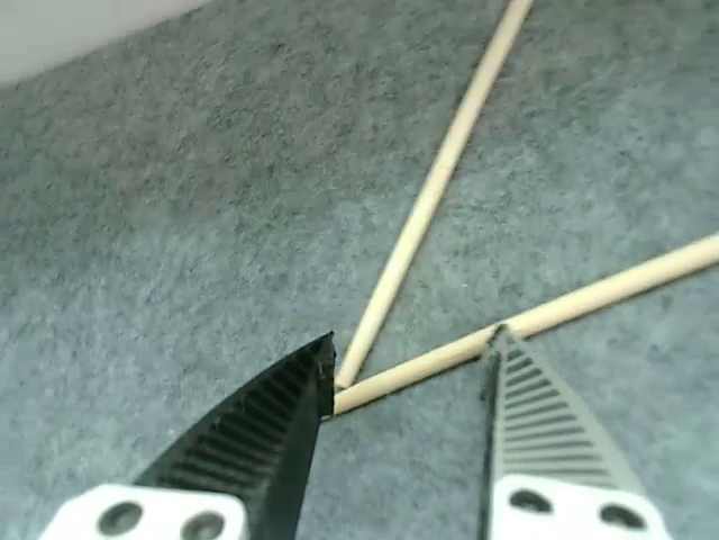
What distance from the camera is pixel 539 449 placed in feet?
0.280

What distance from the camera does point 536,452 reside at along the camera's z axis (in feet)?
0.277

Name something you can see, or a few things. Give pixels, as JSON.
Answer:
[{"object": "crossing stick", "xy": [607, 291]}]

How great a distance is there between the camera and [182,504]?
0.241 ft
